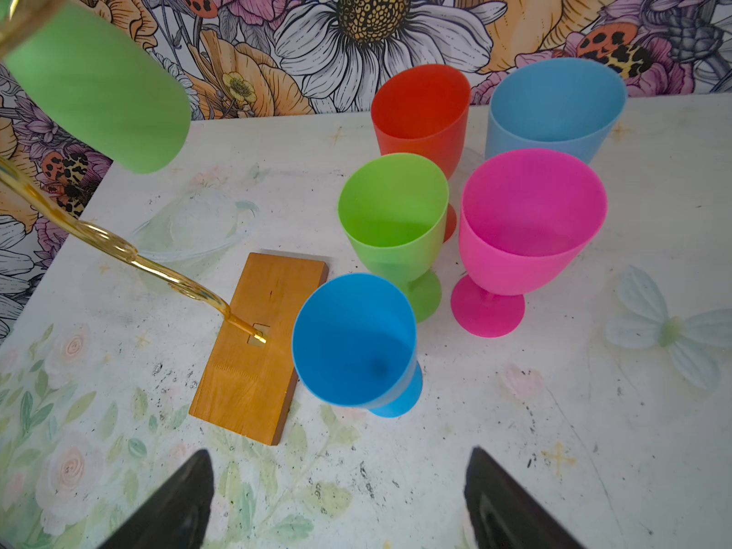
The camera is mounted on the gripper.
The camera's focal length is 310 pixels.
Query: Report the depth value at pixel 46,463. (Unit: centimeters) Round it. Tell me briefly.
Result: The estimated depth of pixel 46,463 from the camera is 38 cm.
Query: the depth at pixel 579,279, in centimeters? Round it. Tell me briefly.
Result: In camera coordinates, pixel 579,279 has a depth of 35 cm.
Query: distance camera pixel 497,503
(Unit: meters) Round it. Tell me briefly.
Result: Pixel 497,503 sits 0.07 m from the camera.
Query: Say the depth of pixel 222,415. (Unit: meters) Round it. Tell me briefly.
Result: The estimated depth of pixel 222,415 from the camera is 0.34 m.
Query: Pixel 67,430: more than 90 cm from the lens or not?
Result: No
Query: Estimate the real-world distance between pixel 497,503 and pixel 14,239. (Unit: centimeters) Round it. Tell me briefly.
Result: The Euclidean distance from pixel 497,503 to pixel 14,239 measures 86 cm.
